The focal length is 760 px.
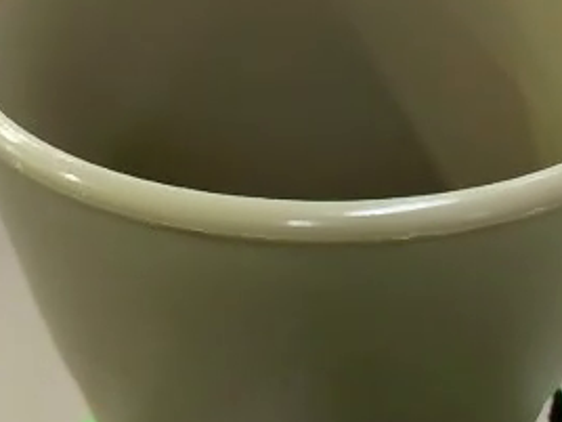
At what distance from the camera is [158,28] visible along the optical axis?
105mm

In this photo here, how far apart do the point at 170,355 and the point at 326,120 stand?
0.07 meters

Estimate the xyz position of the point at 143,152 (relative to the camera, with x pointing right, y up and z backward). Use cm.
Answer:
(-2.0, 0.9, -11.3)

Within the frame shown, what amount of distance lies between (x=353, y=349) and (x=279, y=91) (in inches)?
2.60

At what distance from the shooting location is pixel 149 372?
2.79 inches

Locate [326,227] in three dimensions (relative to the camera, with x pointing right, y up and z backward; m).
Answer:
(0.003, -0.001, -0.054)

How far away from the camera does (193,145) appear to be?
4.69 inches

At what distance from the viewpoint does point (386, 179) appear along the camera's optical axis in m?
0.13

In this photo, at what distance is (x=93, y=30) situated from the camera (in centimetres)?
9.7

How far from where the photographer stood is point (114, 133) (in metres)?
0.11

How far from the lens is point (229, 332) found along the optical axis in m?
0.06

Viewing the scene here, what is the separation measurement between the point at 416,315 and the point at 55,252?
0.104 ft

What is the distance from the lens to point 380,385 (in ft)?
0.22

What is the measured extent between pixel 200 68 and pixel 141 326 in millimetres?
57

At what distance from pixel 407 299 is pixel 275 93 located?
0.07 meters

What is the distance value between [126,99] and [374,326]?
0.198 feet

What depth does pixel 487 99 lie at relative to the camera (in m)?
0.11

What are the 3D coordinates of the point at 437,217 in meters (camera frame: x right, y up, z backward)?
(0.011, -0.001, -0.055)
